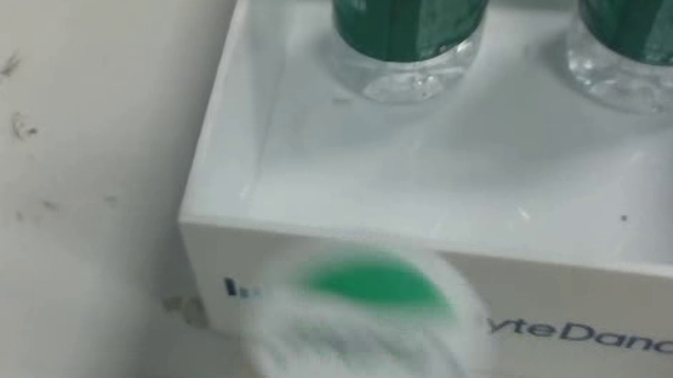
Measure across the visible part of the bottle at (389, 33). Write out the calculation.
Actual size ≈ 5.6 cm
Opposite edges: (333, 33), (480, 33)
Apparent size = 480 - 333 = 147 px
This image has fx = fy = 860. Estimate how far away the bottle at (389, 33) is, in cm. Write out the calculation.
Depth = focal length · actual size / apparent size = 860 · 5.6 / 147 = 32.8 cm
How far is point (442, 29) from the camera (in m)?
0.319
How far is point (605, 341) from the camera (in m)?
0.270
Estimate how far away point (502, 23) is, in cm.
37.1
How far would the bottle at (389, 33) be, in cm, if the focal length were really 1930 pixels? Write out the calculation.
Depth = focal length · actual size / apparent size = 1930 · 5.6 / 147 = 73.5 cm
